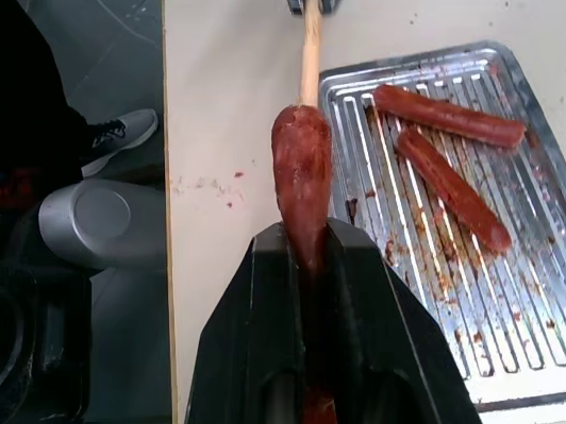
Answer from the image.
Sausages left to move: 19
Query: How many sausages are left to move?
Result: There are 19 sausages left to move.
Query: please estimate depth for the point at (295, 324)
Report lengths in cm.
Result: Approximately 6.2 cm.
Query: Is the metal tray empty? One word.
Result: No
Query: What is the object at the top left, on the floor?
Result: It is a shoe.
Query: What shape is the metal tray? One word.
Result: Rectangular
